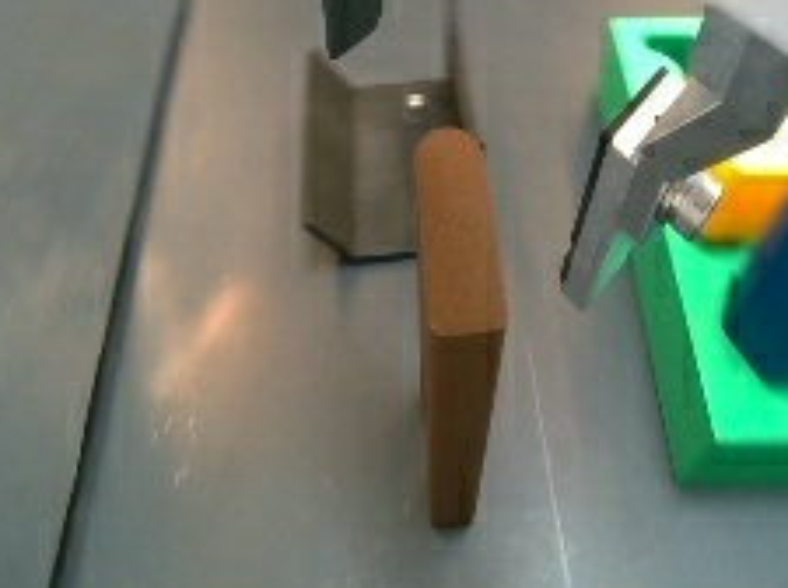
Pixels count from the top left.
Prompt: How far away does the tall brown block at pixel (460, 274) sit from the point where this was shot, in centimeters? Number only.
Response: 16.8

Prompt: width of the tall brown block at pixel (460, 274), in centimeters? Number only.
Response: 2.3

